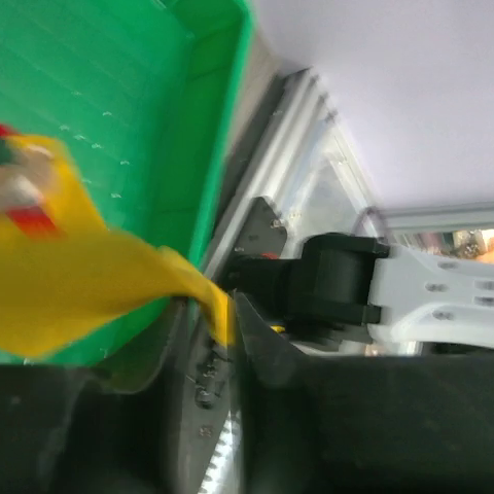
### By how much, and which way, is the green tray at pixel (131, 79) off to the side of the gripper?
66 mm left

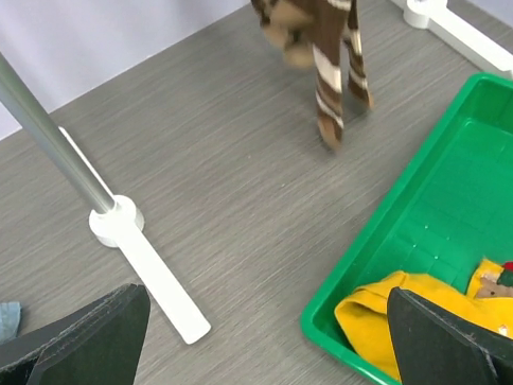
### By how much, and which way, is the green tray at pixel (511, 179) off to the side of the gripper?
275 mm right

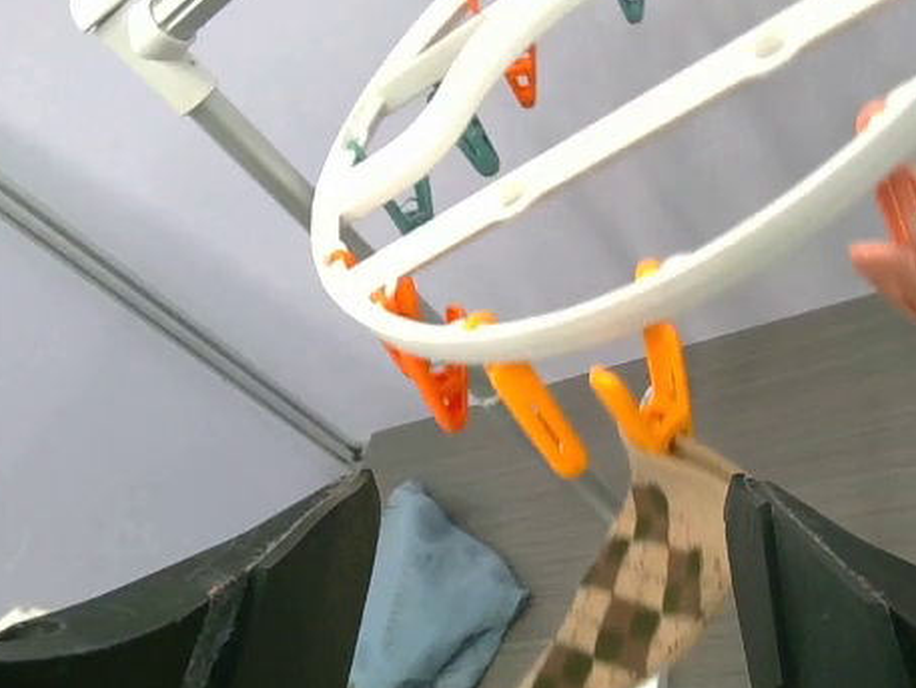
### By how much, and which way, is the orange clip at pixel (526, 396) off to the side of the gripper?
12 mm left

